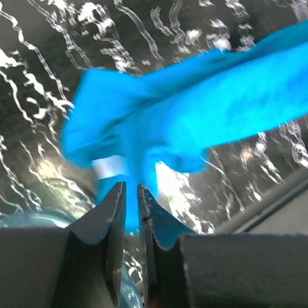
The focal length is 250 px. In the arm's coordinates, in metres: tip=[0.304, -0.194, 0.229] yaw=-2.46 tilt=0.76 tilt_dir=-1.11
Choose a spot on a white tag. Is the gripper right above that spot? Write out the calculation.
White tag: at (110, 167)
Where the gripper would land: (102, 151)
Offset right in the image ≈ 0.009 m
Offset up in the image ≈ -0.022 m
Image right, in the arm's axes = (cos(yaw), sin(yaw)) = (cos(-2.46), sin(-2.46)) = (-0.777, -0.630)
Image up, in the arm's axes = (-sin(yaw), cos(yaw)) = (0.630, -0.777)
Move = offset right × image right + offset up × image up = 0.009 × (-0.777, -0.630) + (-0.022) × (0.630, -0.777) = (-0.021, 0.011) m
New position = tip + move = (0.304, -0.194) + (-0.021, 0.011) = (0.283, -0.183) m
Length of the move = √((-0.021)² + 0.011²) = 0.024 m
Lined up (within 0.02 m)? 0.024 ≥ 0.02, so no
